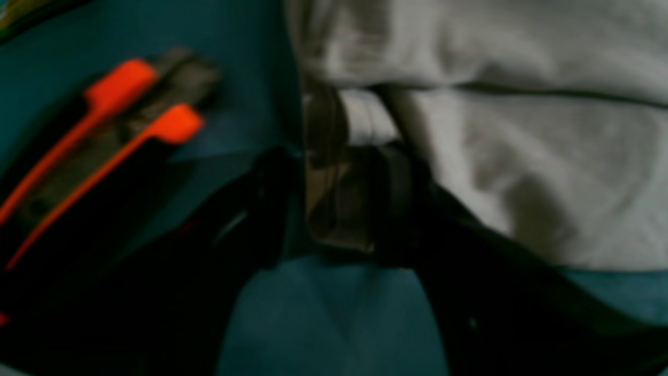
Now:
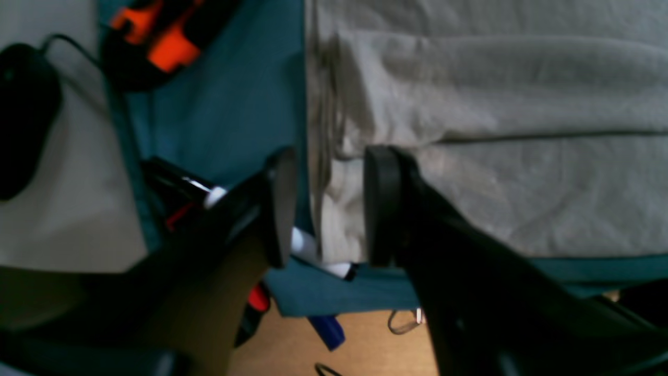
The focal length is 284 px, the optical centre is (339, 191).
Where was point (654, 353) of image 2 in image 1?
on the gripper
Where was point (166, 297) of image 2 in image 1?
on the gripper
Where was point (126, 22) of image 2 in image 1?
out of view
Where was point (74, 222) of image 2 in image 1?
out of view
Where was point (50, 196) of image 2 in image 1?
out of view
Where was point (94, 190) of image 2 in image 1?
out of view
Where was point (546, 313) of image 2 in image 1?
on the gripper
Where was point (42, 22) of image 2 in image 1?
out of view
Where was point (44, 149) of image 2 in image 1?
out of view
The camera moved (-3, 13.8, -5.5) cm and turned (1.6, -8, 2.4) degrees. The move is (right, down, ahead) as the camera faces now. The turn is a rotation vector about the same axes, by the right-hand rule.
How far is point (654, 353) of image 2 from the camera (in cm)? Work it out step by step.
Match in image 1: it moves with the camera, so can't triangulate
Depth by eye ≈ 3.9 cm
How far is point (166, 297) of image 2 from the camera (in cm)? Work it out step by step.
Match in image 1: it moves with the camera, so can't triangulate
Depth by eye ≈ 5.3 cm
